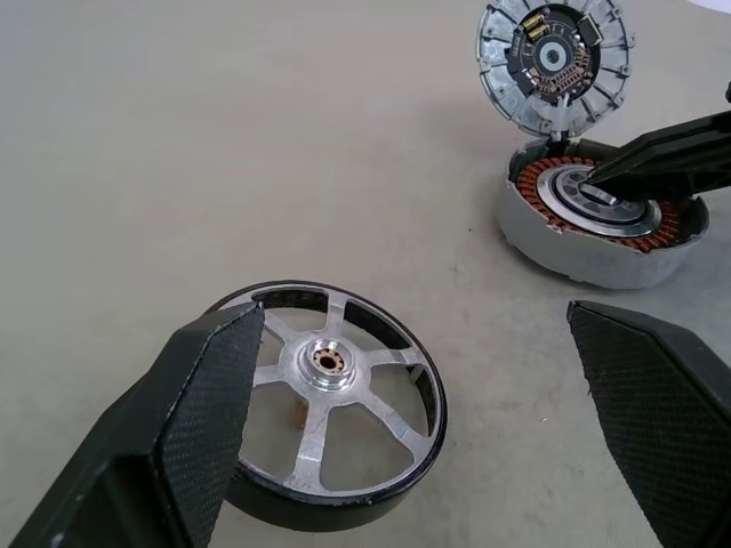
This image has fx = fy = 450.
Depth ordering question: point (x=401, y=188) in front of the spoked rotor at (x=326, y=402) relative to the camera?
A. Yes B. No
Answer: B. No
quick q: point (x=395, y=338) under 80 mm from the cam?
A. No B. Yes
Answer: A. No
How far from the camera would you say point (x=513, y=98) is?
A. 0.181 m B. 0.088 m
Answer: A. 0.181 m
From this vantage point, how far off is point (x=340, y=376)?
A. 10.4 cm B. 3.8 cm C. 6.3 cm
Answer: A. 10.4 cm
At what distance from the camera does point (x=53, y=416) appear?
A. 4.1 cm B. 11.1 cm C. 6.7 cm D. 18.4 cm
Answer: B. 11.1 cm
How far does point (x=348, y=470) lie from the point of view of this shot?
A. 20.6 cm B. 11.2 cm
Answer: B. 11.2 cm
